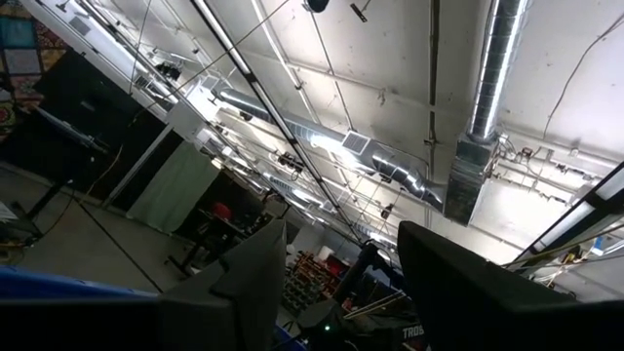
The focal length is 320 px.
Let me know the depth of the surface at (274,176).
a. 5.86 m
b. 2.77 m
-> a. 5.86 m
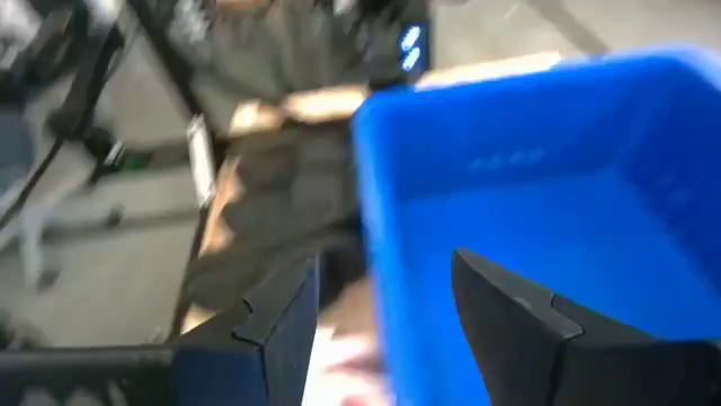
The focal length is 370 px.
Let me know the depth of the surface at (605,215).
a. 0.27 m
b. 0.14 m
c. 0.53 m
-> c. 0.53 m
